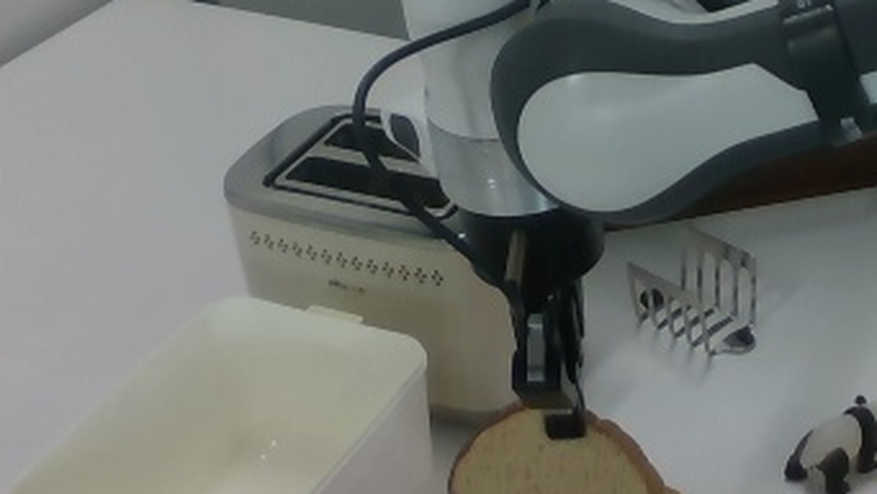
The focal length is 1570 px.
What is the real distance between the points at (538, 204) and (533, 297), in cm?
6.3
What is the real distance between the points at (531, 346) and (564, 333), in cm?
3.2
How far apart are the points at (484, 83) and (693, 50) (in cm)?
15.5
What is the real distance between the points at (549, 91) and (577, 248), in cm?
19.7
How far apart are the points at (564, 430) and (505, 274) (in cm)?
13.4
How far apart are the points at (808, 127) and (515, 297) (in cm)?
25.0
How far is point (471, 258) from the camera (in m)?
0.826
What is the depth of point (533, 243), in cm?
79.8
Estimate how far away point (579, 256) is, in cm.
81.4
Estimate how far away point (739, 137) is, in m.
0.623
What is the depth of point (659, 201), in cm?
64.7
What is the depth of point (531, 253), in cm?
80.1
